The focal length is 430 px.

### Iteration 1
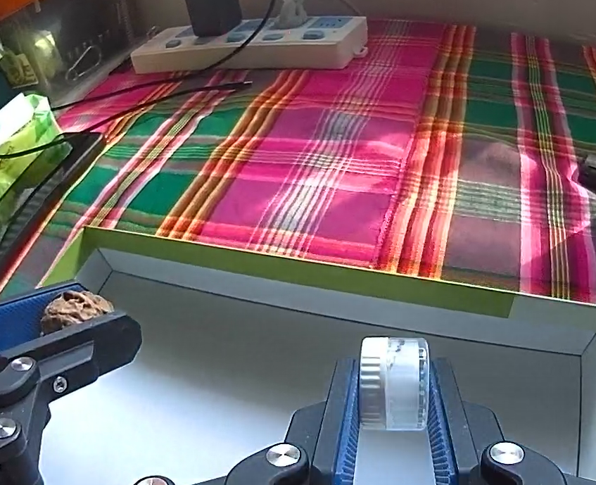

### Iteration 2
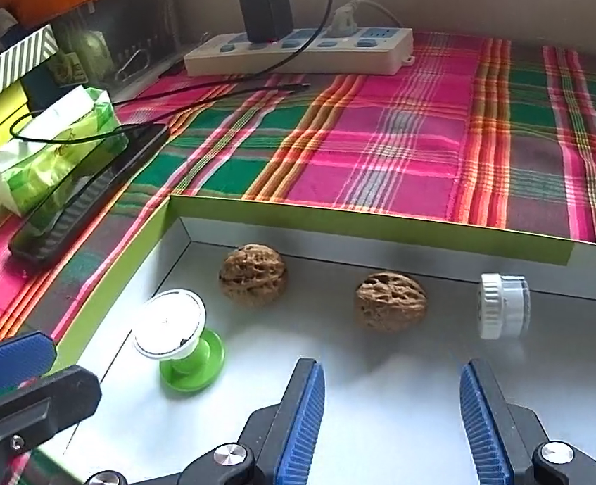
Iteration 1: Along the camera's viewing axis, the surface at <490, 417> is 3.2 in out.
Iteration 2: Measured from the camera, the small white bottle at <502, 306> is 5.8 in away.
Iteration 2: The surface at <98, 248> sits 10.9 in from the camera.
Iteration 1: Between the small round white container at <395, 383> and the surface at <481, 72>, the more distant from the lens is the surface at <481, 72>.
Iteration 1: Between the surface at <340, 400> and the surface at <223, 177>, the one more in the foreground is the surface at <340, 400>.
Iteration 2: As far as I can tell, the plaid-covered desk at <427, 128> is 11.5 in from the camera.
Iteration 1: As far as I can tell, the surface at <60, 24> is 17.2 in from the camera.
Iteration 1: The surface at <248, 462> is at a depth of 3.0 in.
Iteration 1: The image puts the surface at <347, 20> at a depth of 14.6 in.
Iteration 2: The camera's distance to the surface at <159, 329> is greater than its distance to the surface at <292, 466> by 3.5 in.
